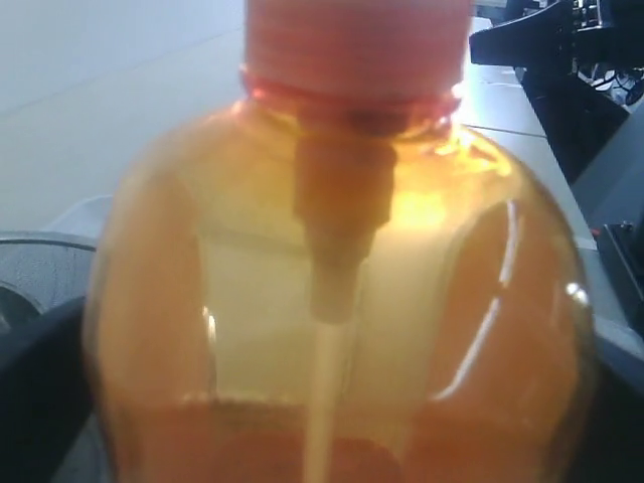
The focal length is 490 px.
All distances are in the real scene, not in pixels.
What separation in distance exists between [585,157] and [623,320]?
785mm

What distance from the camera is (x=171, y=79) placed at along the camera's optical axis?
30.20 inches

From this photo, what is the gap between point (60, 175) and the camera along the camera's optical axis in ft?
1.566

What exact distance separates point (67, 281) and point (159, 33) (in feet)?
2.339

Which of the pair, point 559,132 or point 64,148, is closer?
point 64,148

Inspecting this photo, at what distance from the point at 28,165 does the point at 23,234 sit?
25.6cm

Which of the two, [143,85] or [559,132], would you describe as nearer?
[143,85]

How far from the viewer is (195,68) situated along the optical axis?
830 mm

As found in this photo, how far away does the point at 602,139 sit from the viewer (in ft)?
3.328

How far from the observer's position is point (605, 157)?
1.026m

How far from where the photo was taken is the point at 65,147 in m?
0.533

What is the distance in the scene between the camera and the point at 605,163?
1.026m

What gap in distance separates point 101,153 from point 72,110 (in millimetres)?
149

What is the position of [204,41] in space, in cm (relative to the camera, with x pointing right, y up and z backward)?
(-23.3, 36.0, -101.0)

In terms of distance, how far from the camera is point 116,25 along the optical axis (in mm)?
760

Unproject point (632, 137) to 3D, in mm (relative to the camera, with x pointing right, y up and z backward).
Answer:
(601, 158, -962)

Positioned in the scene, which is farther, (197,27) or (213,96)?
(197,27)
